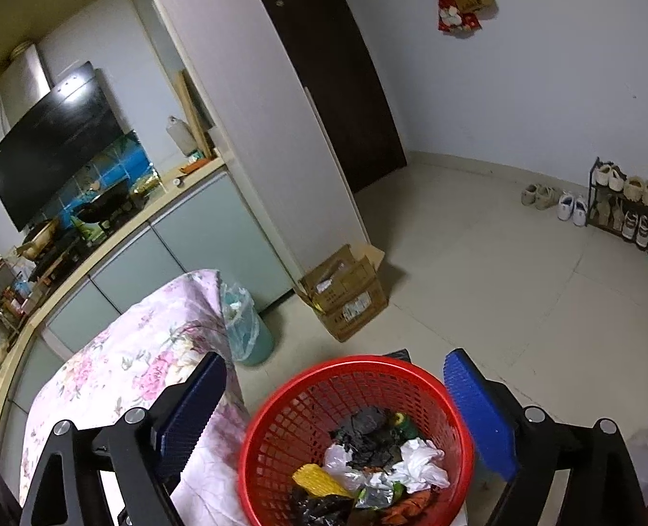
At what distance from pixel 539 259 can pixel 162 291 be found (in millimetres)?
1336

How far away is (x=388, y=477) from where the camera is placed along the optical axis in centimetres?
23.4

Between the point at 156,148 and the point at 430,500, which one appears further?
the point at 156,148

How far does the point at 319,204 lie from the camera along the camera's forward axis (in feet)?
3.48

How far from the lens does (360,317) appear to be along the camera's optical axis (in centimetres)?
113.1

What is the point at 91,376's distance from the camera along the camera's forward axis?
0.41m

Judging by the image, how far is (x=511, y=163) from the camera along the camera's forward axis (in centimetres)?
147.3

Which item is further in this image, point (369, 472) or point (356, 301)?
point (356, 301)

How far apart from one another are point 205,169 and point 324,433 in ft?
3.44

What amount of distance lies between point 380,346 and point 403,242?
24.52 inches

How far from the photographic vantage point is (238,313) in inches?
42.88

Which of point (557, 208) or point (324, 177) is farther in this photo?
point (557, 208)

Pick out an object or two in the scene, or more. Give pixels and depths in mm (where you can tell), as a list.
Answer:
- pink floral cloth (145, 359): 380 mm
- open cardboard box (344, 292): 1054 mm
- red mesh basket (289, 417)
- shoe rack (627, 206)
- lined green bin (247, 326): 1115 mm

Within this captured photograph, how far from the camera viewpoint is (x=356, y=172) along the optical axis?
211.1 cm

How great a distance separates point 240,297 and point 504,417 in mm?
1146

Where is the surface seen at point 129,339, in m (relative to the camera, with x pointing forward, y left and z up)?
(0.447, 0.362, -0.137)

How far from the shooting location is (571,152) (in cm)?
105.9

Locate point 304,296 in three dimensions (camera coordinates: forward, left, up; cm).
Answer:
(112.3, 7.6, -12.8)
